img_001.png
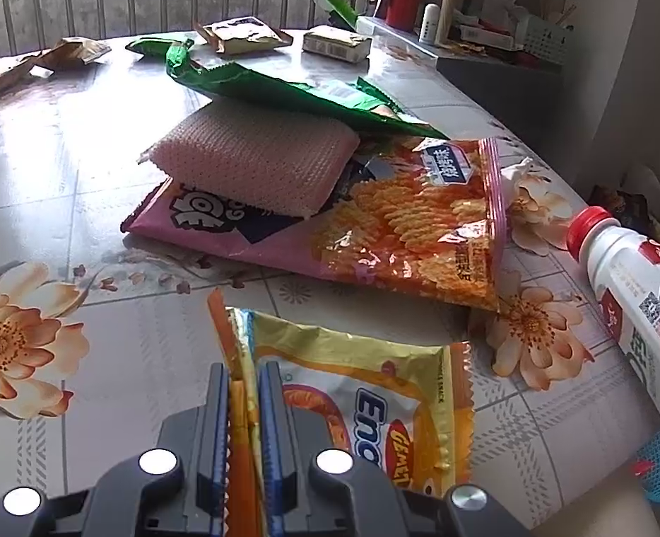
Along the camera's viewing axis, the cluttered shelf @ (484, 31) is 1023 mm out.
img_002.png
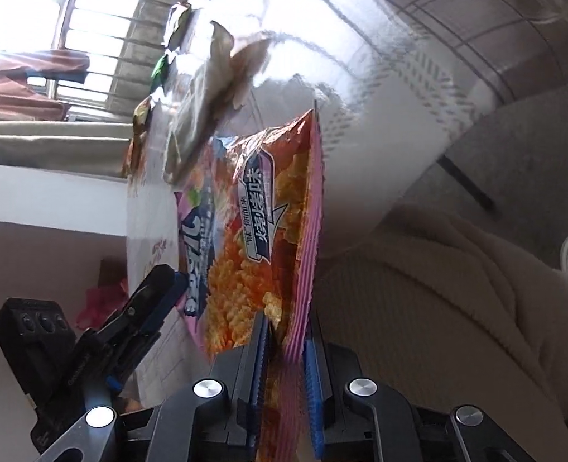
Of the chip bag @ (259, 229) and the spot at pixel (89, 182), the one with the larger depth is the spot at pixel (89, 182).
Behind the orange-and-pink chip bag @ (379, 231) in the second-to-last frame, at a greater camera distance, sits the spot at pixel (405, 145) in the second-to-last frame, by 55 mm.
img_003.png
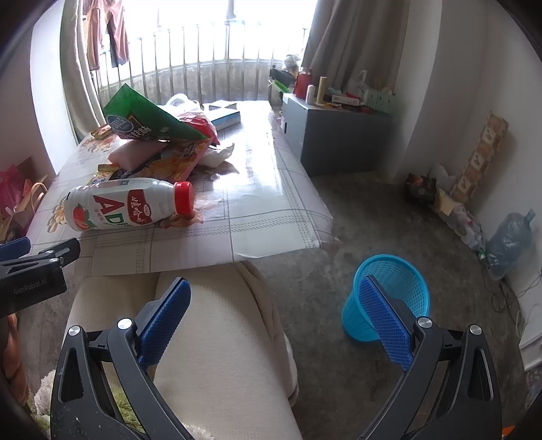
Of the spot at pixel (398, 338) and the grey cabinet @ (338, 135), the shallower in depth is the spot at pixel (398, 338).
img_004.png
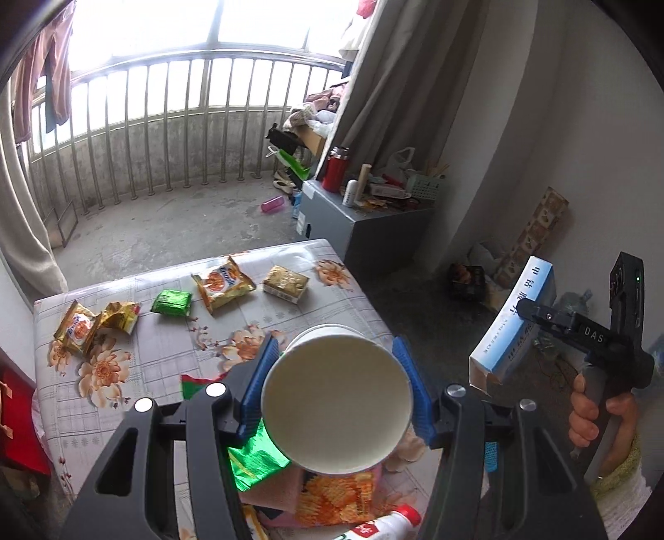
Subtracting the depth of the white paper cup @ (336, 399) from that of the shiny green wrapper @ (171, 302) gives 292 mm.
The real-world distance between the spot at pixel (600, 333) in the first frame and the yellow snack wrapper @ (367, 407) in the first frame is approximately 185 mm.
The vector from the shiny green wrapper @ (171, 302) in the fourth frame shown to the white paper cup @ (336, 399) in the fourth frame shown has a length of 401 mm.
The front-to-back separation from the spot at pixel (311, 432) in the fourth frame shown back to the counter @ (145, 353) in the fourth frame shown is 239 mm.
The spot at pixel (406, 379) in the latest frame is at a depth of 83 mm.
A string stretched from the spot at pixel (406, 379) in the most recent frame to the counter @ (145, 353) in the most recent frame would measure 407 mm.
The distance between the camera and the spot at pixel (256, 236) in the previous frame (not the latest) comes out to 237 mm.
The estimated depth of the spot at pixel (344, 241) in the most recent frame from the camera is 952 mm.
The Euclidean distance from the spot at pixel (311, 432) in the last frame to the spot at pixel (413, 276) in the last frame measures 1375 mm.
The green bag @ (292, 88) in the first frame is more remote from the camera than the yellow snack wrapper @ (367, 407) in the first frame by 89 mm.
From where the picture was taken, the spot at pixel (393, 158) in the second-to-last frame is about 1165 mm away.
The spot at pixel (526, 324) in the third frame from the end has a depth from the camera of 163 mm.
